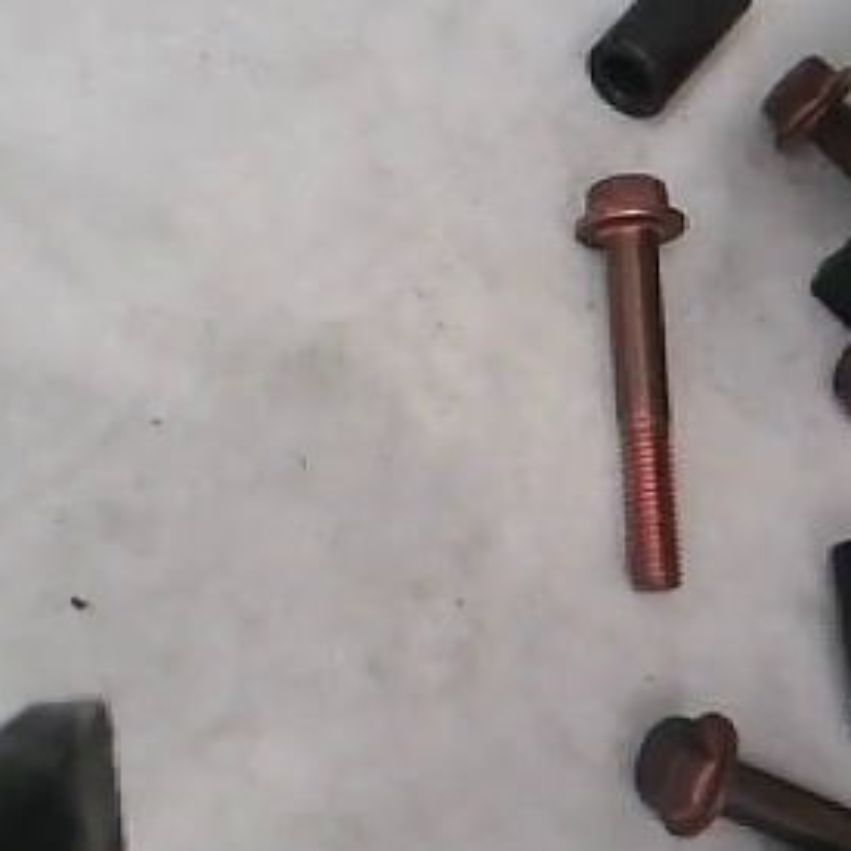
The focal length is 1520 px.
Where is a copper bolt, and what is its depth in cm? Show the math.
Location: (629, 221)
Endpoints: (625, 558), (632, 174)
Span in the image = √((632 − 625)² + (558 − 174)²) = 384 px
True span ≈ 6.9 cm
Distance from the camera = focal length × true span ÷ span in the image = 1520 × 6.9 ÷ 384 = 27.3 cm
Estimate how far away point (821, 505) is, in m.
0.285
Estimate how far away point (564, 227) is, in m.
0.284
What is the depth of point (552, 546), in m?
0.263
